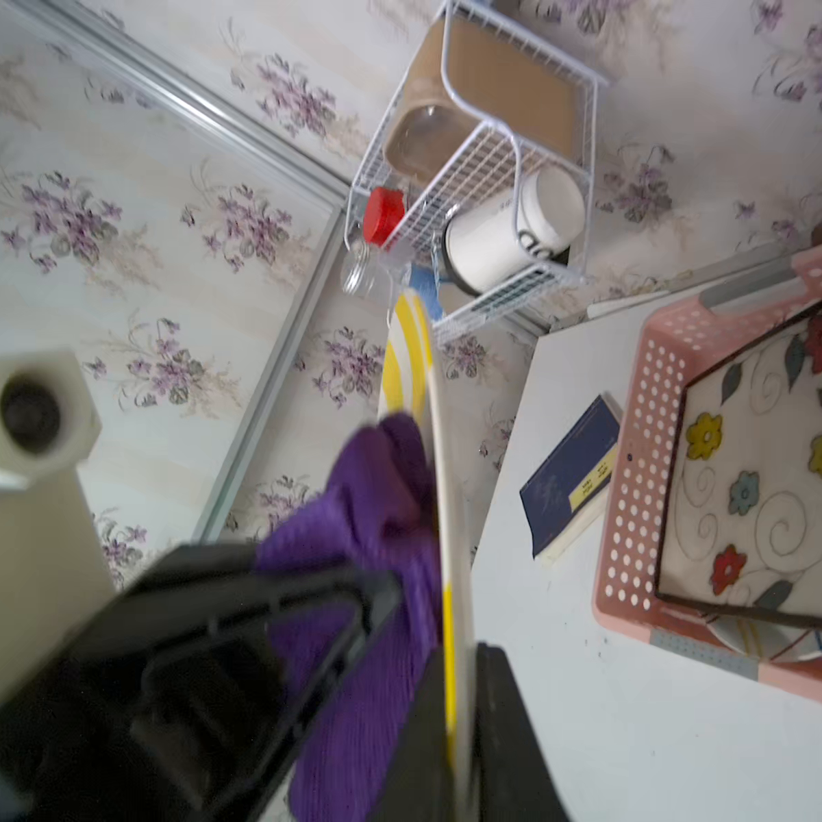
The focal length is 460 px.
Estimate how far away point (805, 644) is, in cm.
27.2
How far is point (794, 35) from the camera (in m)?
0.355
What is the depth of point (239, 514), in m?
0.646
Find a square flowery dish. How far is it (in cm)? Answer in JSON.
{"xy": [765, 532], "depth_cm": 32.9}
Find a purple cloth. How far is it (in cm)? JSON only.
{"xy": [368, 523], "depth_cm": 11.1}
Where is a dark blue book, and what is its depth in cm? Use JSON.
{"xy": [564, 489], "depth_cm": 60.8}
